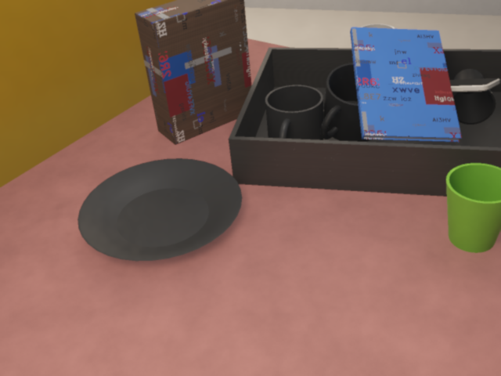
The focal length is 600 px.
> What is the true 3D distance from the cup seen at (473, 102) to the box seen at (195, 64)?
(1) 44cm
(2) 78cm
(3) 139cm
(1) 44cm
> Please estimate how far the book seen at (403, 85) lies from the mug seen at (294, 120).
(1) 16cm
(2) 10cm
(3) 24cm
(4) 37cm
(1) 16cm
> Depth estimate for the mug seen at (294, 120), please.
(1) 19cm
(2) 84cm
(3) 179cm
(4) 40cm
(2) 84cm
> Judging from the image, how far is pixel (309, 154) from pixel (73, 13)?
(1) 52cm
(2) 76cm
(1) 52cm
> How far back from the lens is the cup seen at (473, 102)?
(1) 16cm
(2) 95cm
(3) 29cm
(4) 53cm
(2) 95cm
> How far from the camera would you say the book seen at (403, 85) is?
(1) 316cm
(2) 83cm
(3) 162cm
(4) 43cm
(2) 83cm
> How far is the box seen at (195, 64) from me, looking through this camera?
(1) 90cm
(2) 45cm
(1) 90cm
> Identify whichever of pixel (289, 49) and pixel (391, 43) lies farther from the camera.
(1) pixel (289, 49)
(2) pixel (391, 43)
(1) pixel (289, 49)
